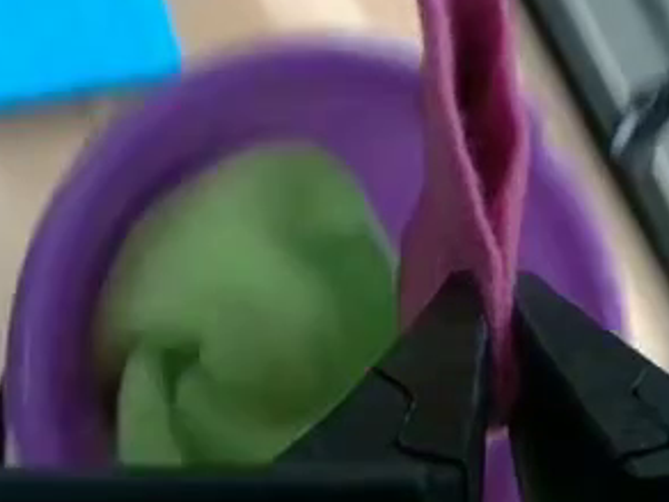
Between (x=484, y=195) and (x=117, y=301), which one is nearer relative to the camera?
(x=484, y=195)

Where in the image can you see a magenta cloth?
(468, 102)

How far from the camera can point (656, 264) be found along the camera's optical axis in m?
0.398

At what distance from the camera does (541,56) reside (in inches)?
15.63

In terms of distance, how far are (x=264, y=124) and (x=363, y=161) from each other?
0.034m

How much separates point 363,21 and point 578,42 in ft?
0.396

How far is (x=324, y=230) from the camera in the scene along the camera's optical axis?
0.216 m

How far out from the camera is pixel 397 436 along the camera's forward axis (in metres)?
0.064

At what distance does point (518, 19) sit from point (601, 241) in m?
0.212

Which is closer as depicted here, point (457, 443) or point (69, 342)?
point (457, 443)

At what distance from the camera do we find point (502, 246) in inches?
3.80

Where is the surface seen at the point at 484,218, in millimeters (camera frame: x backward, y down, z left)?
(-95, -4, -20)

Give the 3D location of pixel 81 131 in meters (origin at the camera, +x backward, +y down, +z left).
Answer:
(-0.316, -0.049, 0.102)

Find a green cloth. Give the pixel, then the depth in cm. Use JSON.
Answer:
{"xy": [244, 319], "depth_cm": 20.5}

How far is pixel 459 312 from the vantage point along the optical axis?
9.0cm

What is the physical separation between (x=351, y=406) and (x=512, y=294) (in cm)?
3.3

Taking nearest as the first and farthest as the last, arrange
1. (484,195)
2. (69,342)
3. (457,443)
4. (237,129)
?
(457,443), (484,195), (69,342), (237,129)

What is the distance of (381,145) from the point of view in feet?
0.776

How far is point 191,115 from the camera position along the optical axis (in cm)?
20.6

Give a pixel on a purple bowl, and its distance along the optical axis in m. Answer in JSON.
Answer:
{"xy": [72, 285], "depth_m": 0.192}
